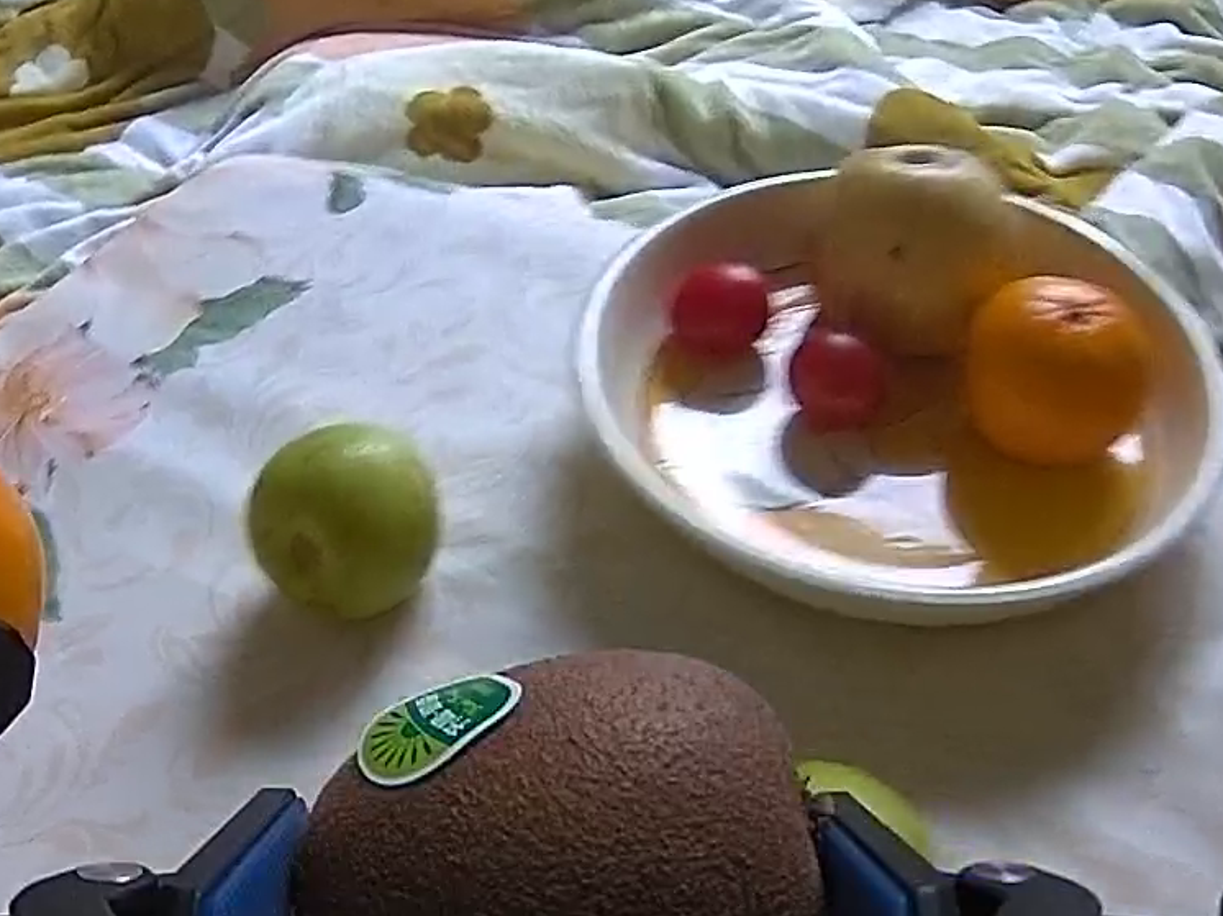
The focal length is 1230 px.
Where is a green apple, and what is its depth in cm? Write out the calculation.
Location: (341, 518)
Opposite edges: (259, 566), (435, 478)
Size in pixels = sqrt((435 - 259)**2 + (566 - 478)**2) = 197 px
Real size ~ 5.2 cm
Distance from the camera = focal length * real size / size in pixels = 1230 * 5.2 / 197 = 32.5 cm
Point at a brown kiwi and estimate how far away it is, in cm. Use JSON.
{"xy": [561, 862], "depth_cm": 10.7}
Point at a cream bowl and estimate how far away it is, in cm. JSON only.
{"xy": [1169, 482], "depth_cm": 31.7}
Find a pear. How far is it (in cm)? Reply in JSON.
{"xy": [913, 238], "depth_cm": 34.4}
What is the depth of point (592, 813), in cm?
10.9
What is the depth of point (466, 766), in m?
0.113
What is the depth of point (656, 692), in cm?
11.9
